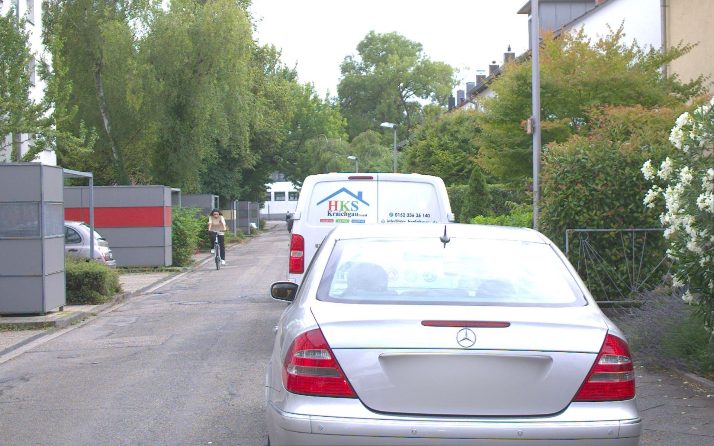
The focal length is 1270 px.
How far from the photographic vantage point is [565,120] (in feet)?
64.8

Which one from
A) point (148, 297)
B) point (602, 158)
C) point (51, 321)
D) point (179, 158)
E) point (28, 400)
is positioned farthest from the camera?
point (179, 158)

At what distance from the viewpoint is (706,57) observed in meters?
22.5

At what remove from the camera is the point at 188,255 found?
38295 millimetres

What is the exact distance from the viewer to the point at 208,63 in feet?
161

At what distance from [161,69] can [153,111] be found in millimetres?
4984

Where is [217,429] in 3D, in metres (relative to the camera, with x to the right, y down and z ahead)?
(-0.97, 1.47, 8.98)

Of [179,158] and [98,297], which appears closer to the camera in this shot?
[98,297]

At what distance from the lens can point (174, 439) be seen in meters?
8.57

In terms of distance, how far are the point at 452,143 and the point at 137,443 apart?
27468 mm

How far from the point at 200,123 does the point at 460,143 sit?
1886 cm

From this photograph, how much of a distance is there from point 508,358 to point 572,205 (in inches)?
386

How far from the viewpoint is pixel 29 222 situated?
18.9 meters

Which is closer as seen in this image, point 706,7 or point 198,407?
point 198,407

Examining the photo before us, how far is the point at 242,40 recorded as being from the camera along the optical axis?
165 feet

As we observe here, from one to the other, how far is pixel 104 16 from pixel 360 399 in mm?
47279

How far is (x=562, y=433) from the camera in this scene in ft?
17.9

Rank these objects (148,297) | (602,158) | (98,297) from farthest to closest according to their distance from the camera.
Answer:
(148,297)
(98,297)
(602,158)

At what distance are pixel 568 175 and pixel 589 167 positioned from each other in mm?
280

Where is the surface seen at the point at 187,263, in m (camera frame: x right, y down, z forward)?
(-5.04, 1.34, 38.30)

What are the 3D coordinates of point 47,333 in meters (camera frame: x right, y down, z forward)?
(-4.12, 1.54, 17.08)

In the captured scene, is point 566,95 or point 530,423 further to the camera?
point 566,95

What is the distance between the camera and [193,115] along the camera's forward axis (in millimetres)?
51077
